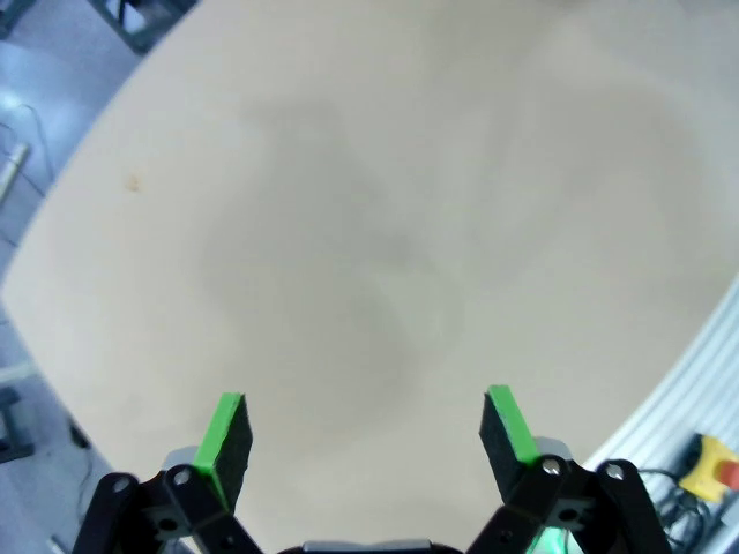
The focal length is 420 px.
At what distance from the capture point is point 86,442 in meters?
1.314

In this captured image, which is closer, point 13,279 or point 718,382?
point 13,279

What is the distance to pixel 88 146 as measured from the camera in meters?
0.368

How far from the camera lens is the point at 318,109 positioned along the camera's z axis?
343 mm

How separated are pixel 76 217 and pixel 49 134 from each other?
1.509 m

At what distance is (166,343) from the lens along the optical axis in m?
0.363

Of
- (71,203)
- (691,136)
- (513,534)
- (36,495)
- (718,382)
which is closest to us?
(513,534)

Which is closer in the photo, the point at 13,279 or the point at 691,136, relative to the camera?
the point at 691,136

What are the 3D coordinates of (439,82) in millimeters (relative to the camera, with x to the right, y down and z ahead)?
(61, -175, 332)

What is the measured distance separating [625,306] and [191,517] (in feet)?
1.192

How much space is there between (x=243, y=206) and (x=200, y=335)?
123 mm

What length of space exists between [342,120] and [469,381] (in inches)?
9.69

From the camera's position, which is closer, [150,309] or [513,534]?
[513,534]

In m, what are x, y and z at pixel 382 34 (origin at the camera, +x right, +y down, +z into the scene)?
(0.013, -0.227, 0.335)

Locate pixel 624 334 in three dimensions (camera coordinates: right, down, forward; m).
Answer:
(0.227, 0.045, 0.324)

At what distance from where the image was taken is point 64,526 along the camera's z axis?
4.513 ft

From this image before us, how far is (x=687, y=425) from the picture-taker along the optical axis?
0.443 m

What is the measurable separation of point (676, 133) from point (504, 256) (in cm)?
22.6

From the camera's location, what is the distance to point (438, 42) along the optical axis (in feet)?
1.085

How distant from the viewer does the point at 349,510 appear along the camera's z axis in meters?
0.350

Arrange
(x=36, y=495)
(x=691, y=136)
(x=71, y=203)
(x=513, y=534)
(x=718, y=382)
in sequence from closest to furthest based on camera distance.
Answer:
(x=513, y=534), (x=691, y=136), (x=71, y=203), (x=718, y=382), (x=36, y=495)

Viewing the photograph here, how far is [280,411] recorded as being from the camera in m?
0.354

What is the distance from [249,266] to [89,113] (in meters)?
1.525
